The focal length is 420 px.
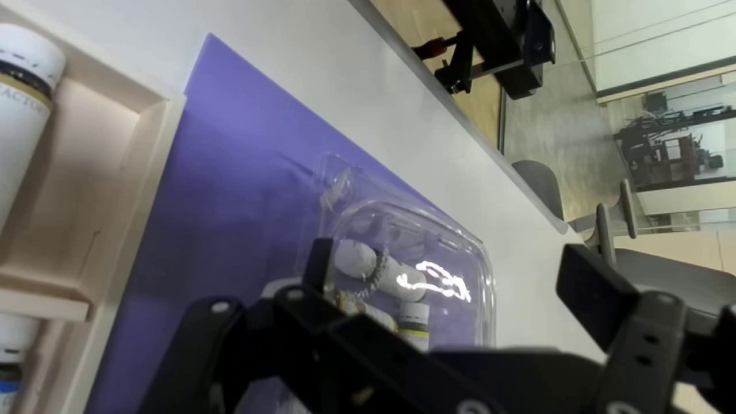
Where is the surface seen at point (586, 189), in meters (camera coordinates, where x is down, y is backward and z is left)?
(-0.195, -4.187, -2.147)

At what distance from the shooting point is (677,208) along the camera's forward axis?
5403mm

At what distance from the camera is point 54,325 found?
0.467ft

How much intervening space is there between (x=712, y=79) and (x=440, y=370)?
6096 mm

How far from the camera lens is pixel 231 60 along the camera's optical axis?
0.23 meters

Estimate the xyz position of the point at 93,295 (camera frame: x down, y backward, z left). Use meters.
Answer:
(0.030, -0.148, 0.097)

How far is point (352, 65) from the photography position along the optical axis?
30.7 centimetres

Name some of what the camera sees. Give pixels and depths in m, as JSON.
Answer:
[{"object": "grey chair", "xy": [679, 273], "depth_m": 1.456}]

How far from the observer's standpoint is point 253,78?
23.6cm

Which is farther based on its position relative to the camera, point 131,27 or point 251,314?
point 131,27

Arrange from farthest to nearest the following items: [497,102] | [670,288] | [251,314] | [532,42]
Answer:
1. [497,102]
2. [670,288]
3. [532,42]
4. [251,314]

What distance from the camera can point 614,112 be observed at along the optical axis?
5288mm

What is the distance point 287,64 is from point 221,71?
0.05 meters

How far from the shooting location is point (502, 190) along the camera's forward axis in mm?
510

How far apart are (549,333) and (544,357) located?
552mm

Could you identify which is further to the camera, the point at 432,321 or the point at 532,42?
the point at 532,42

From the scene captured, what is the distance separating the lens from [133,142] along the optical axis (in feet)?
0.58

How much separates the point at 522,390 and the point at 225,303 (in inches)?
2.89
